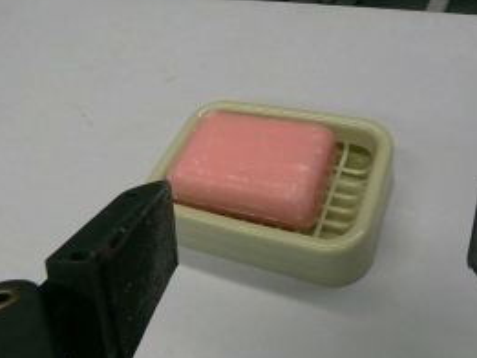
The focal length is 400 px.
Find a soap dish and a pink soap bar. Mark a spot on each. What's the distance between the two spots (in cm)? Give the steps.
Soap dish: pixel (324, 254), depth ≈ 17.4 cm
Pink soap bar: pixel (249, 174), depth ≈ 18.8 cm
Offset across the image ≈ 4.9 cm
Depth offset = 18.8 - 17.4 = 1.4 cm
Distance = √(offset across the image² + depth offset²) = √(4.9² + 1.4²) = 5.1 cm
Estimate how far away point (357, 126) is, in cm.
21.4
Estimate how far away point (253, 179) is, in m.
0.186
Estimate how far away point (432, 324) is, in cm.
17.8
